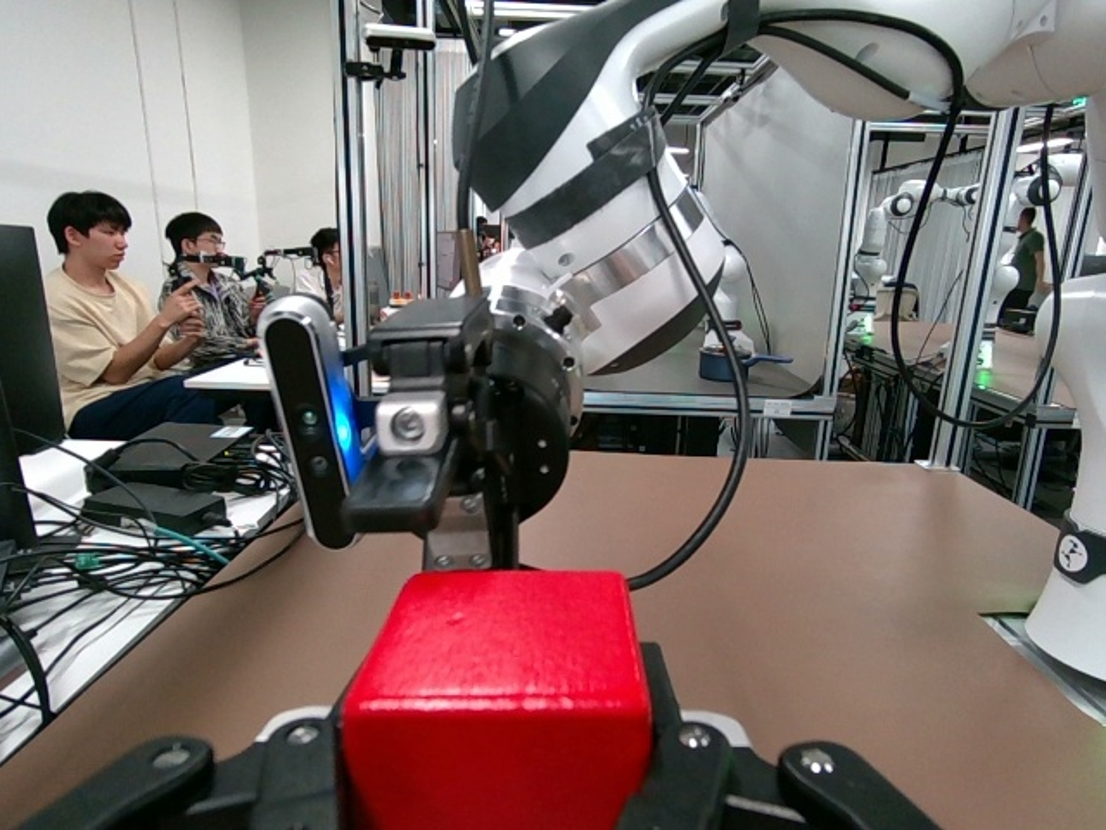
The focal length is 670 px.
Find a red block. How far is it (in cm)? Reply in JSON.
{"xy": [496, 704], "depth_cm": 9.9}
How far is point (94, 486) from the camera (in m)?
1.091
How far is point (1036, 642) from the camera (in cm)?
69.6
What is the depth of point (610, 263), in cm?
33.7
